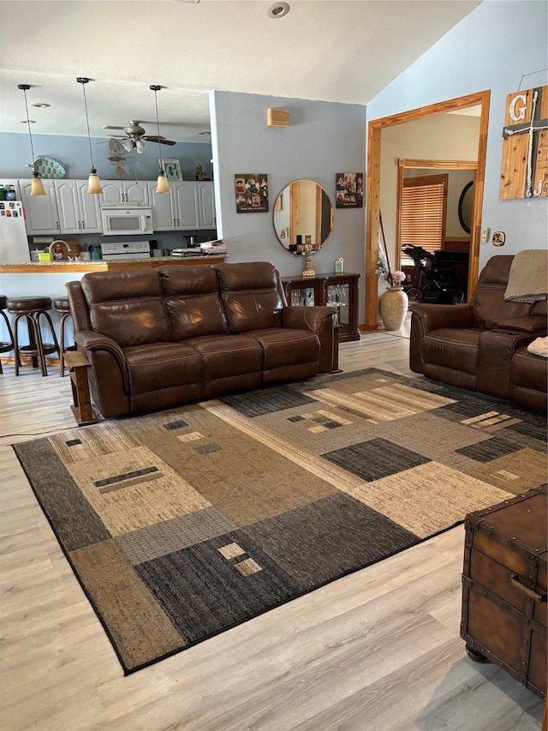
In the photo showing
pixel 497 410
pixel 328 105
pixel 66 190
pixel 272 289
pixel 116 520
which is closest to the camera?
pixel 116 520

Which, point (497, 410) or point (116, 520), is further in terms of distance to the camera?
point (497, 410)

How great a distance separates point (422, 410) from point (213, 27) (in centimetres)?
350

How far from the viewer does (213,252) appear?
5.71m

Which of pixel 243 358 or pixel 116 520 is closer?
pixel 116 520

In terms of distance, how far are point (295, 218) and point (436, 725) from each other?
5.40m

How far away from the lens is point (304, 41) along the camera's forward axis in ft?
16.0

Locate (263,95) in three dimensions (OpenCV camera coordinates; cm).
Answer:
(-11, -282, 571)

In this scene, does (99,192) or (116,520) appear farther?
(99,192)

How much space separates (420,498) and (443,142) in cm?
608

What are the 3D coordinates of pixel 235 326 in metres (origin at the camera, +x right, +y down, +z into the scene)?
(-0.34, -0.34, 4.78)

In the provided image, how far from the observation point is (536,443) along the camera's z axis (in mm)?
3346

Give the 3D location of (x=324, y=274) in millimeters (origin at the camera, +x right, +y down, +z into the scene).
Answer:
(595, -1059, 6375)

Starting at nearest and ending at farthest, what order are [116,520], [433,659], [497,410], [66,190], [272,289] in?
[433,659] < [116,520] < [497,410] < [272,289] < [66,190]

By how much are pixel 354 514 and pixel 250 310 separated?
263 cm

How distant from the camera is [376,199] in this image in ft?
21.9

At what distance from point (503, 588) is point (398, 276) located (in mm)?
5465

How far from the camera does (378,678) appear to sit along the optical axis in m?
1.67

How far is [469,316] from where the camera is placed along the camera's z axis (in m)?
4.80

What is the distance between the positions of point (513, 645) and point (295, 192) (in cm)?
539

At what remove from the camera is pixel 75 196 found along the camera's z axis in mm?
7660

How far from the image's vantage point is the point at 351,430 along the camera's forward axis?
3.63 metres

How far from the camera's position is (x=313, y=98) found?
6.02 meters
